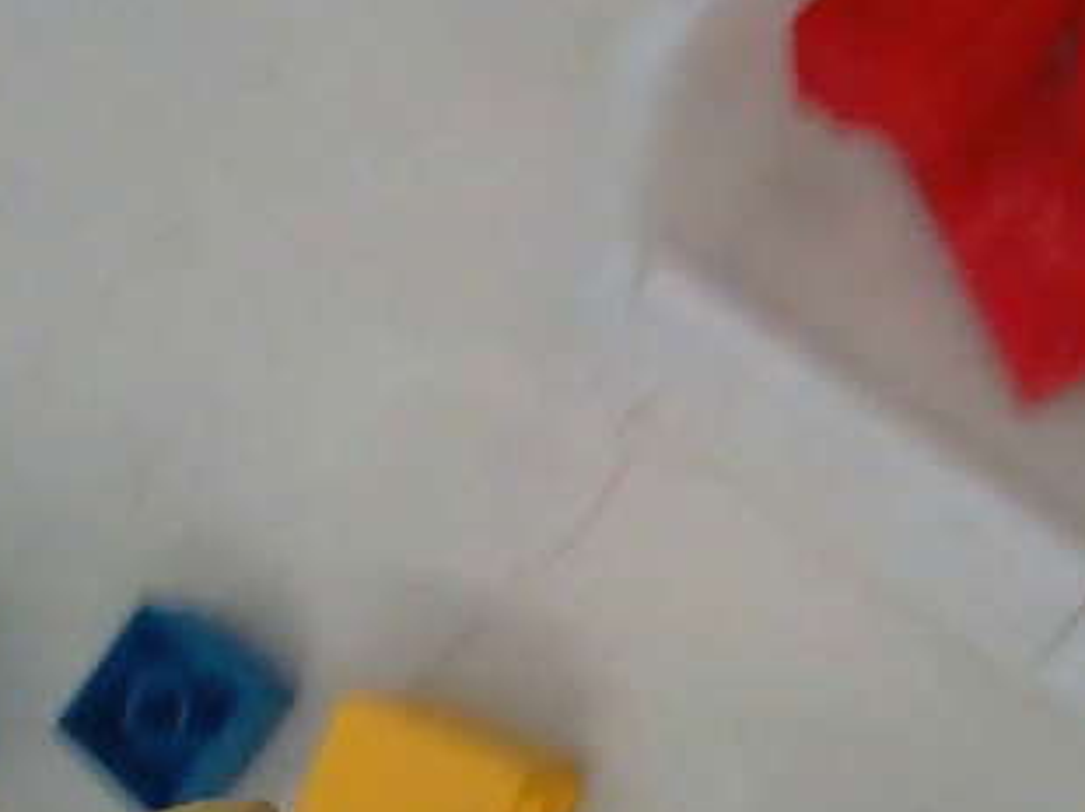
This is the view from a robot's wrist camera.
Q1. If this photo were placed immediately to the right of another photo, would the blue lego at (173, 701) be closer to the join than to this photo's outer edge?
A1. Yes.

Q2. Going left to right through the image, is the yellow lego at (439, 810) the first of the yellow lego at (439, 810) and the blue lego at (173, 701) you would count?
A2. No.

